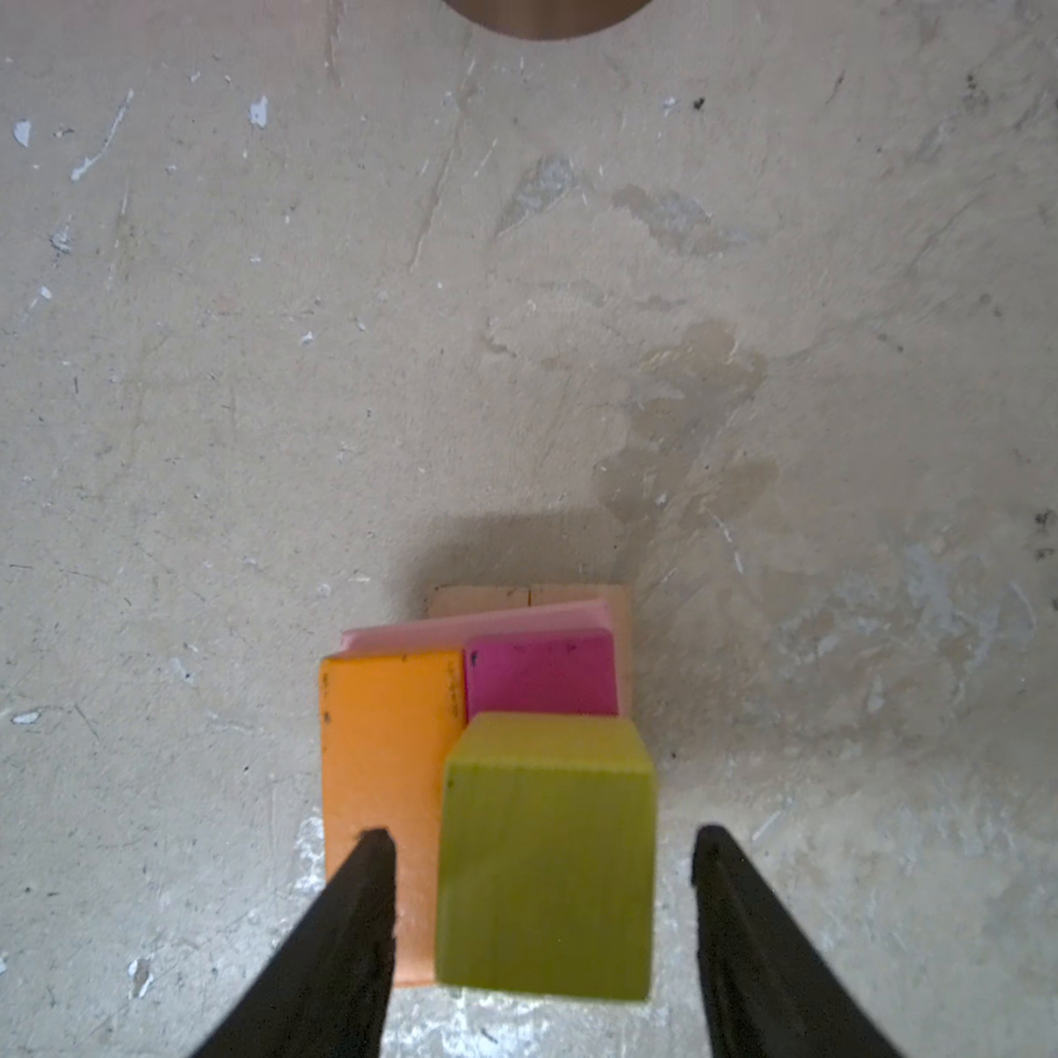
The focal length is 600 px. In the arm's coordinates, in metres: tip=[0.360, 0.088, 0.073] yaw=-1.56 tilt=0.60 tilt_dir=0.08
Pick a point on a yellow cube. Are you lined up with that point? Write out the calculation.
Yellow cube: pixel (548, 870)
Spot straight below the gripper: (533, 865)
Gap right in the image ≈ 0.002 m
Gap up in the image ≈ 0.004 m
Image right, in the arm's axes = (cos(yaw), sin(yaw)) = (cos(-1.56), sin(-1.56)) = (0.011, -1.000)
Image up, in the arm's axes = (-sin(yaw), cos(yaw)) = (1.000, 0.011)
Move = gap right · image right + gap up · image up = 0.002 · (0.011, -1.000) + 0.004 · (1.000, 0.011) = (0.004, -0.002) m
Target = tip + move = (0.360, 0.088) + (0.004, -0.002) = (0.364, 0.086) m
Distance to move = √(0.004² + (-0.002)²) = 0.004 m
Lined up (within 0.02 m)? 0.004 < 0.02, so yes
